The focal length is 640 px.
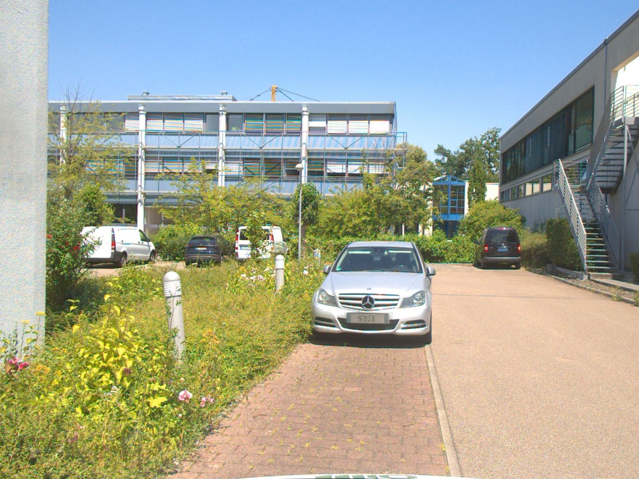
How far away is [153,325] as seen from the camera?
24.4 ft

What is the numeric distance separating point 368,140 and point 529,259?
60.4 feet

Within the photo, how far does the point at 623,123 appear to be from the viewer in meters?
21.8

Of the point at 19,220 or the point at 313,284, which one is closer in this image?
the point at 19,220

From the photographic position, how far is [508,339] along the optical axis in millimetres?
9786

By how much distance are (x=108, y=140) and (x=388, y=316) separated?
35.9 metres

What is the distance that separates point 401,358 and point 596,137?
19673mm

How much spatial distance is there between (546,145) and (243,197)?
18914 mm

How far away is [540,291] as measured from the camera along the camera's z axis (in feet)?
62.3

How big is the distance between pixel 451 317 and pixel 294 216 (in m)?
19.6

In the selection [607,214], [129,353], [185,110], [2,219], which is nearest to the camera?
[129,353]

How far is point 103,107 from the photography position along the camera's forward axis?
156 feet

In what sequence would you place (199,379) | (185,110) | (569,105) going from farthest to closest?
(185,110) → (569,105) → (199,379)

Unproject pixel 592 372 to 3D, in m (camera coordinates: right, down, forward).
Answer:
(3.19, 1.49, 7.49)

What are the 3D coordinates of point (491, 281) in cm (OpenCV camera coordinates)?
(608, 141, 2277)

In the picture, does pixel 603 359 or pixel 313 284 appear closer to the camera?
pixel 603 359

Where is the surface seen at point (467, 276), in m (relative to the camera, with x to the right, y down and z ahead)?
(5.69, 1.37, 24.76)

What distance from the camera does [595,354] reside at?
868 cm

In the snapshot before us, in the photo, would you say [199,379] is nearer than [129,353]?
No

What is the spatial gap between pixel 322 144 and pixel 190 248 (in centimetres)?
1801

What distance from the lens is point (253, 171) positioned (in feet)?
153

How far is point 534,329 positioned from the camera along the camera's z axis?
10892 millimetres

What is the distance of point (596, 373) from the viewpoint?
7.51 meters
